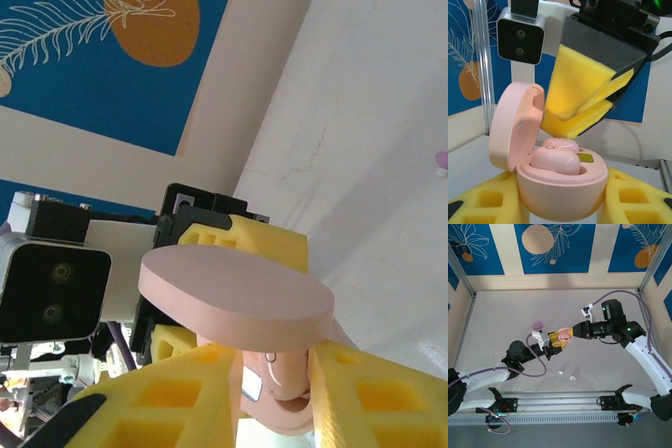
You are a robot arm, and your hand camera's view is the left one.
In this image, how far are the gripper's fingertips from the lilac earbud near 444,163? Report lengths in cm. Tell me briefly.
It measures 35.5 centimeters.

